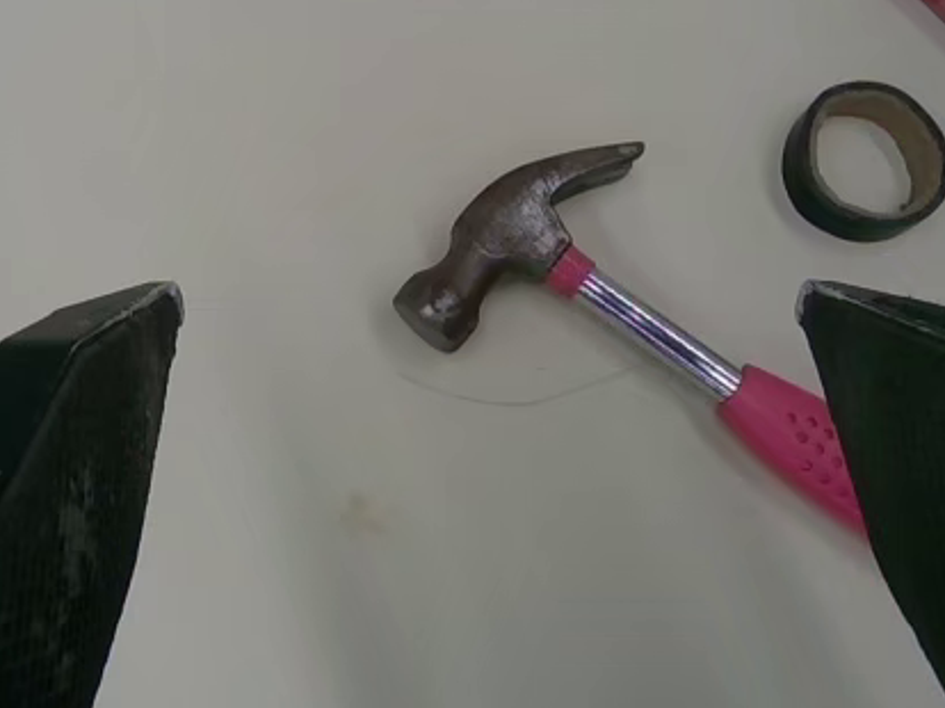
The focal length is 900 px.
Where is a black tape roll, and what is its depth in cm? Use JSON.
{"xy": [873, 101], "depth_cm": 24.6}
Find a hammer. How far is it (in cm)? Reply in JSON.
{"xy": [507, 231], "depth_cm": 22.4}
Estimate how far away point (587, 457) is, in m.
0.220
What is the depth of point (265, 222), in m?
0.239
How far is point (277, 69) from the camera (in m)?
0.256
